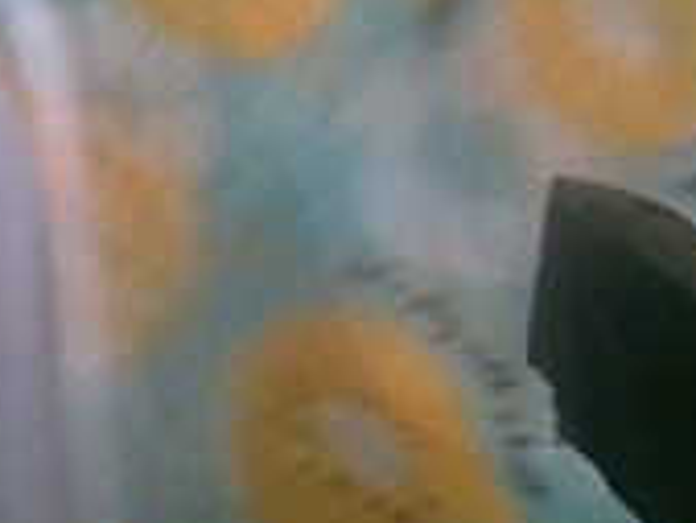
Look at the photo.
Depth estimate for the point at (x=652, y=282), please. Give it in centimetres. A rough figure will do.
9 centimeters
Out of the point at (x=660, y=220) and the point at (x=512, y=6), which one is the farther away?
the point at (x=512, y=6)
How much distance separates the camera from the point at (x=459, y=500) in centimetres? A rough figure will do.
15 centimeters
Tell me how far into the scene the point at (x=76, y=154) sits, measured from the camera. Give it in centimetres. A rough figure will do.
14 centimeters
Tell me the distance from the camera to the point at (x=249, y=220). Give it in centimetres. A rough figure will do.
15 centimeters
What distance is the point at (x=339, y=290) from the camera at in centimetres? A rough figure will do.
15 centimeters
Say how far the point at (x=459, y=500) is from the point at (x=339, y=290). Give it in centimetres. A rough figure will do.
4 centimeters
